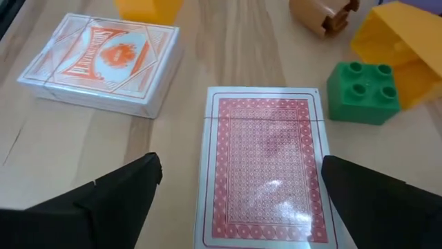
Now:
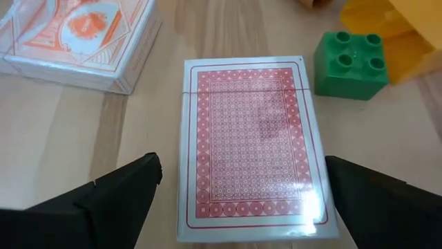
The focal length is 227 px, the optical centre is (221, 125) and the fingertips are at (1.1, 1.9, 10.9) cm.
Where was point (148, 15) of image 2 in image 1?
[173, 45]
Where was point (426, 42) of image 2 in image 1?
[434, 72]
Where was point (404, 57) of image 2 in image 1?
[413, 83]
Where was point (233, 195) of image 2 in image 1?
[247, 218]
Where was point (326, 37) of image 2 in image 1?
[340, 67]
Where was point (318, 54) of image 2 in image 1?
[331, 82]
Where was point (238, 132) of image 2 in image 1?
[254, 158]
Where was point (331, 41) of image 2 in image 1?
[344, 71]
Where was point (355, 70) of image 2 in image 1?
[368, 98]
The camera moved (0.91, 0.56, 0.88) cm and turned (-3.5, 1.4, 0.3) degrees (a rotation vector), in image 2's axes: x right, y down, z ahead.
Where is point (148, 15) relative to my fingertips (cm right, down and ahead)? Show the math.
In image 1: (173, 45)
Lens distortion: small
Corrected for the turn = (173, 45) rotated by (3.5, -1.4, -0.3) degrees = (165, 29)
Shift in x = 165 - 148 = 17 px
Pixels from centre = 165 - 221 = -56 px
Depth = (focal length * move right - pixels from centre * move ahead) / shift = (227 * 0.91 - (-56) * 0.88) / 17 = (206.57 - (-49.28)) / 17 = 255.85 / 17 = 15.0 cm
Right of the camera = (x - centre x) * depth / focal length = (148 - 221) * 15.0 / 227 = -4.8 cm
Down from the camera = (y - centre y) * depth / focal length = (15 - 125) * 15.0 / 227 = -7.3 cm
From the fingertips = (right, down, depth) - fingertips = (-4.8, -7.3, 15.0) - (1.1, 1.9, 10.9) = (-5.9, -9.2, 4.1) cm
Between the fingers? no
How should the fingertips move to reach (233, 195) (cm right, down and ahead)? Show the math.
In image 1: (247, 218)
Lens distortion: small
Corrected for the turn = (247, 218) rotated by (3.5, -1.4, -0.3) degrees = (241, 202)
Shift in x = 241 - 233 = 8 px, too small to triangulate
Depth ~ 10.2 cm
Right of the camera = (x - centre x) * depth / focal length = (233 - 221) * 10.2 / 227 = 0.5 cm
Down from the camera = (y - centre y) * depth / focal length = (195 - 125) * 10.2 / 227 = 3.1 cm
From the fingertips = (right, down, depth) - fingertips = (0.5, 3.1, 10.2) - (1.1, 1.9, 10.9) = (-0.6, 1.2, -0.7) cm
Between the fingers? yes
